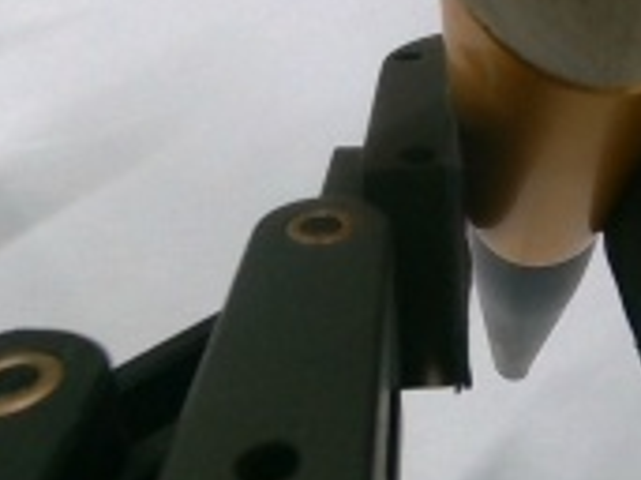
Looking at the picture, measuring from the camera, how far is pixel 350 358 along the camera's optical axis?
0.213ft

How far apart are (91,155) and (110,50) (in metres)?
0.042

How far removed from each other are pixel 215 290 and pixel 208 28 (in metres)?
0.099

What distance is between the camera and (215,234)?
247 millimetres

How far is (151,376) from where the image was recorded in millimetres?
80

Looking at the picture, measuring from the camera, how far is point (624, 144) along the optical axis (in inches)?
3.37

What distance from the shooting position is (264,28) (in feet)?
0.948

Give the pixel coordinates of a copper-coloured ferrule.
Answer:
(545,174)

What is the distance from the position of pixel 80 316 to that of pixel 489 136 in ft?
0.536

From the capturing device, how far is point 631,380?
23.1 cm

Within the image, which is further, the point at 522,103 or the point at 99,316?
the point at 99,316

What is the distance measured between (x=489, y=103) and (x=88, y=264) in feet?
0.567

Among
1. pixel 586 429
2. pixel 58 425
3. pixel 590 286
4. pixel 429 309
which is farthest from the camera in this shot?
pixel 590 286

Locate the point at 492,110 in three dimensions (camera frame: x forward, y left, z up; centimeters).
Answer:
(8.7, -1.9, 1.4)

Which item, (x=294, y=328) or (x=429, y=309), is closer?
(x=294, y=328)

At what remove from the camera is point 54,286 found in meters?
0.235

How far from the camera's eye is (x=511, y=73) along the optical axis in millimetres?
80

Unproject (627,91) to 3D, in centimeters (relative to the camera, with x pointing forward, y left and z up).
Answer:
(7.7, -3.1, 1.5)
